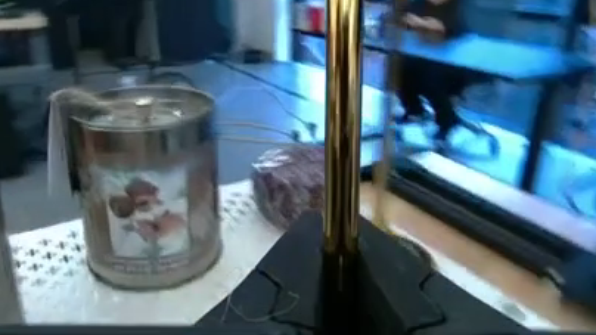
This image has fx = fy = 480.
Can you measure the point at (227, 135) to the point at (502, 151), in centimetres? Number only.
179.8

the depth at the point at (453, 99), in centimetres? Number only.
310.5

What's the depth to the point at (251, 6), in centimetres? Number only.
521.1

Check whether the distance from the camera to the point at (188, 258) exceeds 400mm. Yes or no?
no

